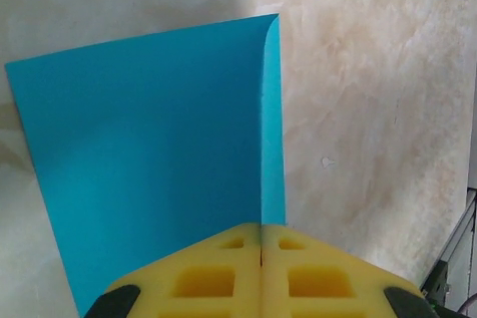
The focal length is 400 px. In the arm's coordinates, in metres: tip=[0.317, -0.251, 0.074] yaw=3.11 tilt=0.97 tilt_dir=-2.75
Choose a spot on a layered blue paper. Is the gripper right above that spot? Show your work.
Layered blue paper: pixel (154, 131)
Spot straight below the gripper: (180, 215)
Offset right in the image ~ -0.004 m
Offset up in the image ~ 0.024 m
Image right, in the arm's axes = (cos(yaw), sin(yaw)) = (cos(3.11), sin(3.11)) = (-1.000, 0.032)
Image up, in the arm's axes = (-sin(yaw), cos(yaw)) = (-0.032, -1.000)
Move = offset right * image right + offset up * image up = -0.004 * (-1.000, 0.032) + 0.024 * (-0.032, -1.000) = (0.003, -0.024) m
Goal = tip + move = (0.317, -0.251) + (0.003, -0.024) = (0.320, -0.275) m
Distance to move = sqrt(0.003**2 + (-0.024)**2) = 0.024 m
Lined up (within 0.02 m)? 0.024 >= 0.02, so no
